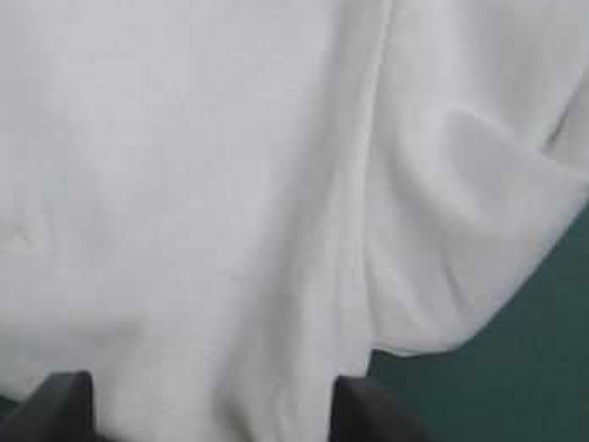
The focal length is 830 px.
> How far from the camera would you say the point at (429, 53) is?
25.7 centimeters.
> Along the viewing direction, how far away is the point at (19, 229)?
24.4 centimeters.
> Looking at this photo, what's the depth of the point at (49, 122)?
24.9 centimeters.
> Give me the range from the camera to the point at (346, 349).
25.1 centimeters.
> Let me check the distance from the point at (478, 256) to the point at (49, 122).
13.2 centimeters.
> Checking: how far is the point at (307, 244) from my camera right now?
25.0 centimeters.
